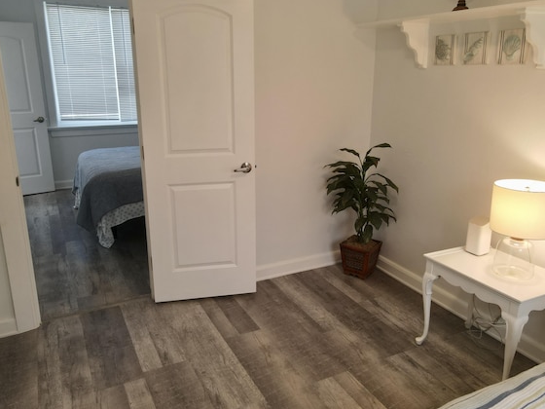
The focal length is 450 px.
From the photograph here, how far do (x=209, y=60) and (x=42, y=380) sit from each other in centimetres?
193

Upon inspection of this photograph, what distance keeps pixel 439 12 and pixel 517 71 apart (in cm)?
69

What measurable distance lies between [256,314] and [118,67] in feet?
14.5

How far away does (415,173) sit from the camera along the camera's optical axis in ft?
10.3

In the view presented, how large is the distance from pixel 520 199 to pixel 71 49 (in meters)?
5.54

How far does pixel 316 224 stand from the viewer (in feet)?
11.5

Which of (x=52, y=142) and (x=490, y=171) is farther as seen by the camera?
(x=52, y=142)

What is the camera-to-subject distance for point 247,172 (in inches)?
115

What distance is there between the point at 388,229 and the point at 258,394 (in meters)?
1.76

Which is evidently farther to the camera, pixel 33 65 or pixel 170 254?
pixel 33 65

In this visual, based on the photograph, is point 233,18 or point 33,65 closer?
point 233,18

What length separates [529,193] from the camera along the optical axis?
1.96 metres

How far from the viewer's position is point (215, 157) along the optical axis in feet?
9.28

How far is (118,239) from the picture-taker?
4191 mm

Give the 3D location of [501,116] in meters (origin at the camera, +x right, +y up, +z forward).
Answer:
(1.26, 0.48, 2.45)

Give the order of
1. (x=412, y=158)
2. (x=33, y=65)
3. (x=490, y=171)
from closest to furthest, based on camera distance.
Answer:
(x=490, y=171), (x=412, y=158), (x=33, y=65)

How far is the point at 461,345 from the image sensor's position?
2566mm

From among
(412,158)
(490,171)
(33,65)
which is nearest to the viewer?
(490,171)

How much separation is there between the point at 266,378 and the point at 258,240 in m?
1.17

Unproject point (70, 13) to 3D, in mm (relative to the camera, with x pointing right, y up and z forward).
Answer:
(-2499, 2369, 5586)

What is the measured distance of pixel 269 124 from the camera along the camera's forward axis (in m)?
3.09

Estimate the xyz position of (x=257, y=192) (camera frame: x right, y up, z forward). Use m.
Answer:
(-0.11, 0.09, 3.19)

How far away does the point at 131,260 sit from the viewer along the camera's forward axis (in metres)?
3.73
